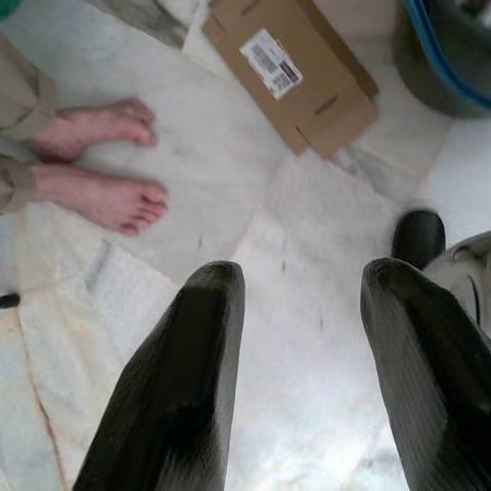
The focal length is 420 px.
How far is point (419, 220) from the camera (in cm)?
58.1
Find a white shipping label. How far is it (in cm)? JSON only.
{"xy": [270, 55], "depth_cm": 60.7}
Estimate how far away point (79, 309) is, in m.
0.71
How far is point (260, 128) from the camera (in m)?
0.63
